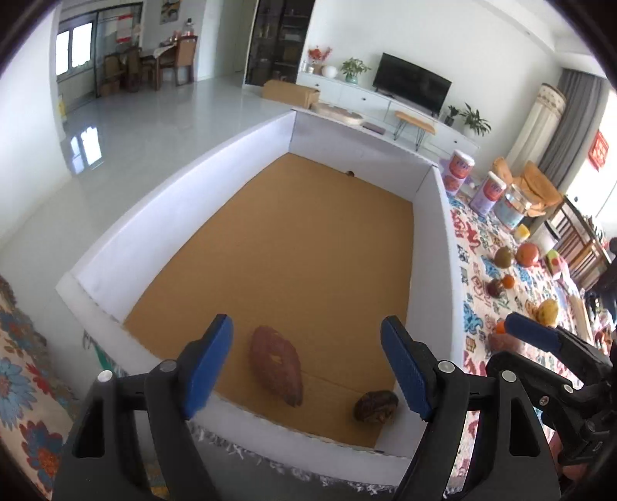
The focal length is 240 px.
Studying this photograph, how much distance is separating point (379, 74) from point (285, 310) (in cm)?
297.2

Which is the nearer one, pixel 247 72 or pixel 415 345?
pixel 415 345

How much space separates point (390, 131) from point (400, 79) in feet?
2.280

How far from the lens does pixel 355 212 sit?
0.382 meters

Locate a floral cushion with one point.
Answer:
(23, 385)

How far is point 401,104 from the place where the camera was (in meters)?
2.154

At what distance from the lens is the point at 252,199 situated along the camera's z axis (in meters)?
0.352

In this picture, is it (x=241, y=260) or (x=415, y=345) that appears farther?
(x=241, y=260)

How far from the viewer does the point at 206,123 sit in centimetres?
174.5

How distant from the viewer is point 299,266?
289 mm

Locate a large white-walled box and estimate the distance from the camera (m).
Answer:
(174,208), 0.224 m

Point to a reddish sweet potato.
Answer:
[276, 364]

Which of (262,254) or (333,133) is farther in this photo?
(333,133)

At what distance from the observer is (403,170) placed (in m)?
0.411

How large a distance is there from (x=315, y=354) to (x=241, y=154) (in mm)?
275

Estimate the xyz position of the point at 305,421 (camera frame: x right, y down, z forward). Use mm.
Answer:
(0, 151, 178)

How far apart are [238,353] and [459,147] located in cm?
303.2

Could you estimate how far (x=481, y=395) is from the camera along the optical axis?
0.190 ft

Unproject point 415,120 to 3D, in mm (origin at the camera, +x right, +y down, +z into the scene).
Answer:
(1205, -1465, 2102)

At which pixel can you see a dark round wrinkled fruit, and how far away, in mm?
[376,407], 169 mm

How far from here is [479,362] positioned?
0.808 ft
